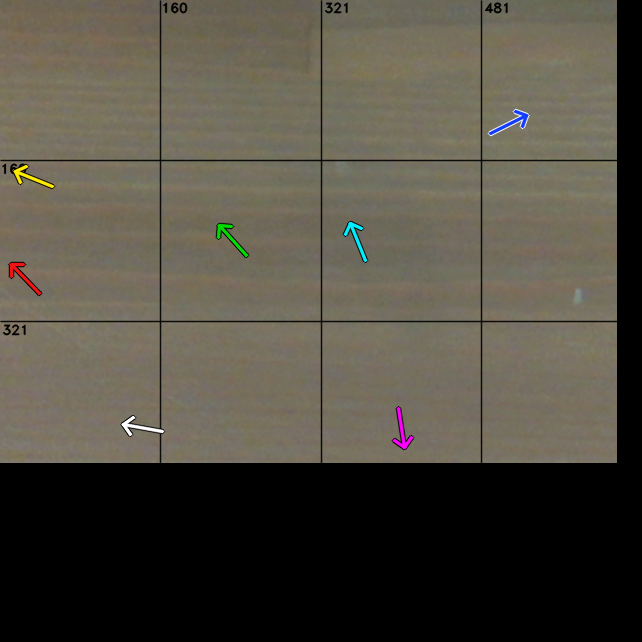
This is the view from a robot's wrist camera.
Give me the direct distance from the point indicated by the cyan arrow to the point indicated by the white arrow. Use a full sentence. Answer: The direct distance between the point indicated by the cyan arrow and the point indicated by the white arrow works out to 60 mm.
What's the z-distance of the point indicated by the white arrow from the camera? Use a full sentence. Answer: Seen from the camera, the point indicated by the white arrow lies at a depth of 249 mm.
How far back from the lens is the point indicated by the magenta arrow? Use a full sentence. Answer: The depth of the point indicated by the magenta arrow is 244 mm.
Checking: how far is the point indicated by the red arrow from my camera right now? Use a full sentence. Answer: The distance from the camera to the point indicated by the red arrow comes out to 256 mm.
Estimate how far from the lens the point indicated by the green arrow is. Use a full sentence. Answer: Measured from the camera, the point indicated by the green arrow is 254 mm away.
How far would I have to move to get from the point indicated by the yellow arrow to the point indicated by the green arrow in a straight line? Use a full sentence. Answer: The direct distance between the point indicated by the yellow arrow and the point indicated by the green arrow works out to 43 mm.
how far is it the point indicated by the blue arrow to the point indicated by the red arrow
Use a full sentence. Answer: Taking depth into account, the point indicated by the blue arrow and the point indicated by the red arrow are 108 mm apart.
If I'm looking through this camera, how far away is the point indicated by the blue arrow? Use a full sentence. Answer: The distance from the camera to the point indicated by the blue arrow is 254 mm.
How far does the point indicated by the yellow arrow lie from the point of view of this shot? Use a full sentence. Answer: The point indicated by the yellow arrow is at a depth of 259 mm.
